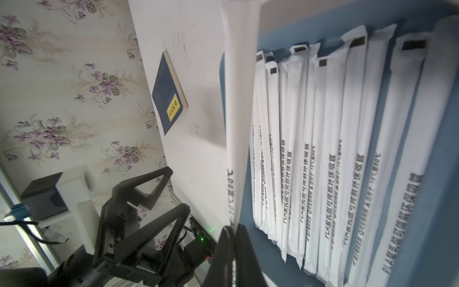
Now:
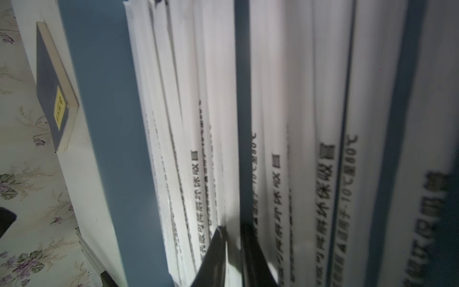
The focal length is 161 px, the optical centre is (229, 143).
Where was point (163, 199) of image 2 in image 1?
[255, 173]
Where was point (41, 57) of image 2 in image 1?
[163, 74]
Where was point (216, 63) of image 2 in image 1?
[303, 105]
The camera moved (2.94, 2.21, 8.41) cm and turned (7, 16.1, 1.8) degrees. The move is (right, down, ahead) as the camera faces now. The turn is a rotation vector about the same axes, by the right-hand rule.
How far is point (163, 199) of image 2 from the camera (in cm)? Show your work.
Same point in image 1: (255, 173)
Lens distortion: small
Corrected for the turn = (255, 173) rotated by (-7, -16.1, -1.8) degrees = (211, 194)
Shift in x = 211 - 163 = 48 px
Pixels from centre = 211 - 229 = -18 px
Depth = (focal length * move right - pixels from centre * move ahead) / shift = (161 * 2.94 - (-18) * 8.41) / 48 = (473.34 - (-151.38)) / 48 = 624.72 / 48 = 13.0 cm
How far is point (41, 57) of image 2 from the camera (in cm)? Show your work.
Same point in image 1: (163, 74)
Lens distortion: small, but non-square pixels can throw off triangulation
Depth ~ 24.1 cm
